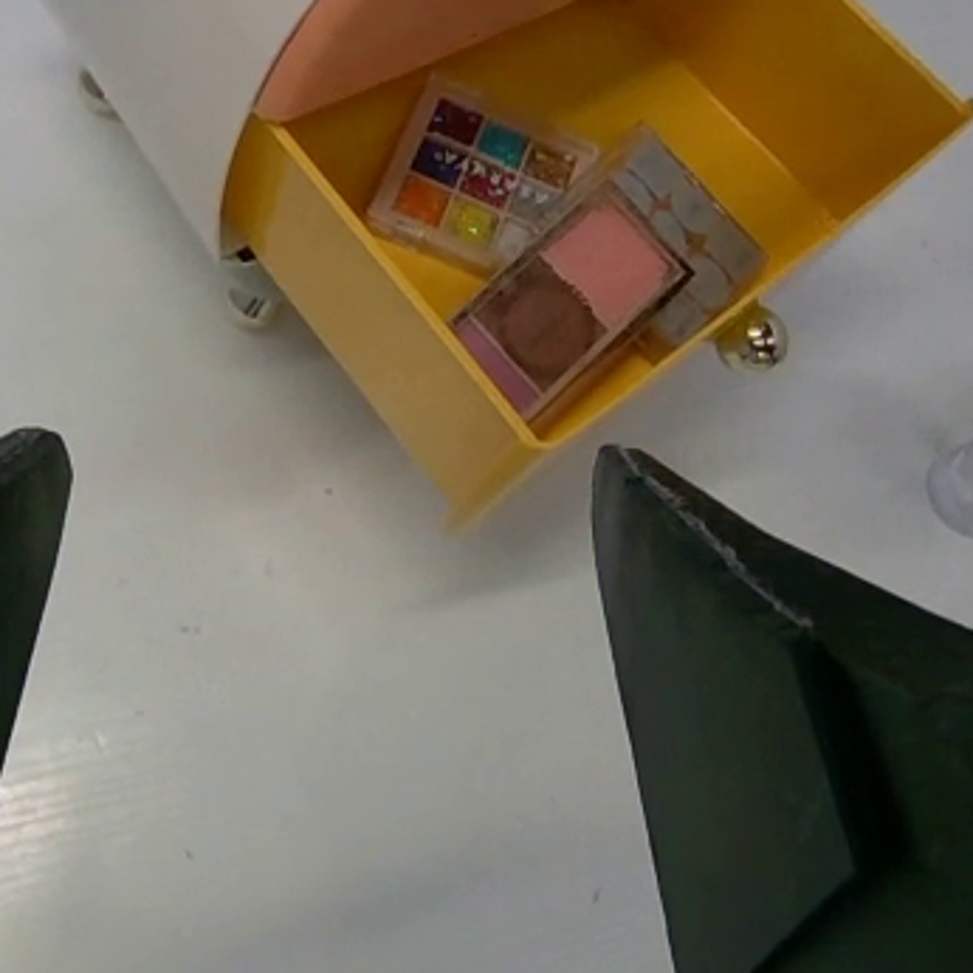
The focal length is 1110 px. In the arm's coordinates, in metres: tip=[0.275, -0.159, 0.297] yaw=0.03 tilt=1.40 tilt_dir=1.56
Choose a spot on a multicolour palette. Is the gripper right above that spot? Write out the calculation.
Multicolour palette: pixel (469, 187)
Going straight down, the gripper lands at: (162, 767)
Gap right in the picture ≈ 0.081 m
Gap up in the picture ≈ 0.182 m
Picture right, in the arm's axes = (cos(yaw), sin(yaw)) = (cos(0.03), sin(0.03)) = (1.000, 0.030)
Picture up, in the arm's axes = (-sin(yaw), cos(yaw)) = (-0.030, 1.000)
Move = gap right × picture right + gap up × picture up = 0.081 × (1.000, 0.030) + 0.182 × (-0.030, 1.000) = (0.076, 0.184) m
Target = tip + move = (0.275, -0.159) + (0.076, 0.184) = (0.351, 0.025) m
Length of the move = √(0.076² + 0.184²) = 0.199 m
Lined up (within 0.02 m)? 0.199 ≥ 0.02, so no
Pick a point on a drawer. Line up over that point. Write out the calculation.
Drawer: pixel (734, 49)
Going straight down, the gripper lands at: (162, 767)
Gap right in the picture ≈ 0.186 m
Gap up in the picture ≈ 0.254 m
Picture right, in the arm's axes = (cos(yaw), sin(yaw)) = (cos(0.03), sin(0.03)) = (1.000, 0.030)
Picture up, in the arm's axes = (-sin(yaw), cos(yaw)) = (-0.030, 1.000)
Move = gap right × picture right + gap up × picture up = 0.186 × (1.000, 0.030) + 0.254 × (-0.030, 1.000) = (0.178, 0.260) m
Target = tip + move = (0.275, -0.159) + (0.178, 0.260) = (0.453, 0.101) m
Length of the move = √(0.178² + 0.260²) = 0.315 m
Lined up before moving (within 0.02 m)? 0.315 ≥ 0.02, so no
